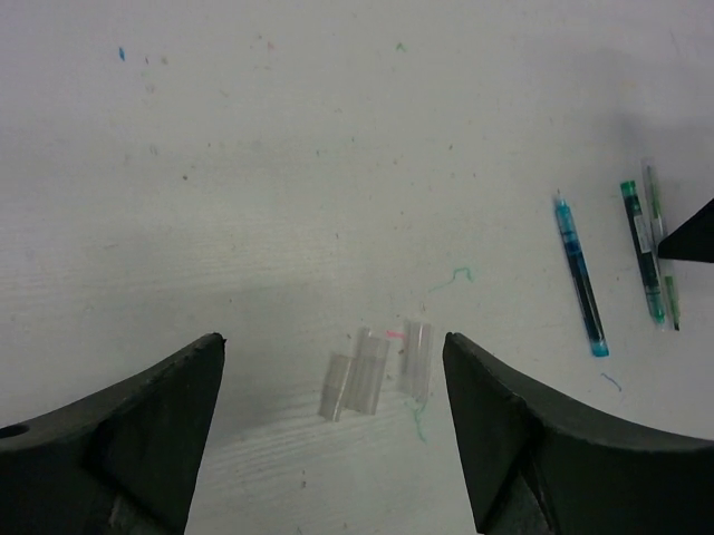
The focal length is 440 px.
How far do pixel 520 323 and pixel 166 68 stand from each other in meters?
0.251

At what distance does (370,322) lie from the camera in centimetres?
23.9

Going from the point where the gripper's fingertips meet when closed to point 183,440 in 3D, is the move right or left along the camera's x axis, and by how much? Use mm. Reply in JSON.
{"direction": "left", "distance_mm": 38}

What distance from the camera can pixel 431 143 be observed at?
0.273 metres

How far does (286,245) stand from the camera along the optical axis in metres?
0.223

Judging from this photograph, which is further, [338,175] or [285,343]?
[338,175]

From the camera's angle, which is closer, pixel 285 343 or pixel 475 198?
pixel 285 343

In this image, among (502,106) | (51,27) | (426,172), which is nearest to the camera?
(51,27)

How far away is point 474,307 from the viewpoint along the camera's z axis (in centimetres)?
27.1

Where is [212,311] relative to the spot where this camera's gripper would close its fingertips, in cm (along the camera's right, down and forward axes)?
(-6.3, -0.5, 5.6)

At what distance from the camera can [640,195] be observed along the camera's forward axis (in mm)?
360

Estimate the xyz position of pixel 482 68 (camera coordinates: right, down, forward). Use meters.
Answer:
(0.082, -0.141, 0.300)

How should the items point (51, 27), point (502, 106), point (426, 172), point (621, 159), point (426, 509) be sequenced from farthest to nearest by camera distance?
point (621, 159)
point (502, 106)
point (426, 172)
point (426, 509)
point (51, 27)

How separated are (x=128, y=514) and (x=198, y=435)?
3.6 centimetres

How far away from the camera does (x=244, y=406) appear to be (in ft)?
0.672

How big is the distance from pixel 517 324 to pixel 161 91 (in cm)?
24.4

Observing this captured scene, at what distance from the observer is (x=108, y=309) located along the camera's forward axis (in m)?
0.186

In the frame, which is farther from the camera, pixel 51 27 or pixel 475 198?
pixel 475 198

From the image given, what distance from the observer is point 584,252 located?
1.052 ft

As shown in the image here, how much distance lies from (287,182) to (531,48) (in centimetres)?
22.8

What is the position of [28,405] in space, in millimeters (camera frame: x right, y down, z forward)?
(-133, 53, 170)

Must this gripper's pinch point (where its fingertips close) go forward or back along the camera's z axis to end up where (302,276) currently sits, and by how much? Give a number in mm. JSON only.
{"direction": "forward", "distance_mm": 77}

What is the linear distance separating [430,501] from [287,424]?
0.095 metres

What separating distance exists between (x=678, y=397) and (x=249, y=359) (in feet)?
1.130

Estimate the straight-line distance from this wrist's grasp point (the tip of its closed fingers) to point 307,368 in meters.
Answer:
0.078

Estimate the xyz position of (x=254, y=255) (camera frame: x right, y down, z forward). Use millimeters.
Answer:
(-54, -8, 216)

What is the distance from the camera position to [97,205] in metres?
0.189
